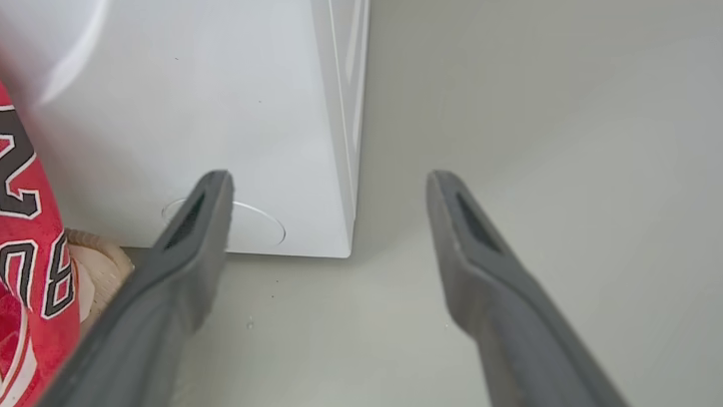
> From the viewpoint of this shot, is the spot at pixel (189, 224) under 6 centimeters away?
nope
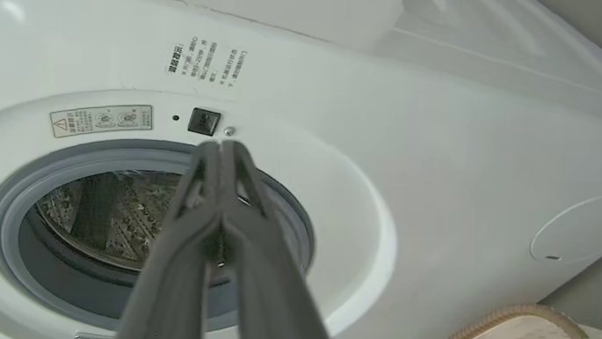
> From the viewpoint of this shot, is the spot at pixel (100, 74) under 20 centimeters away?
nope
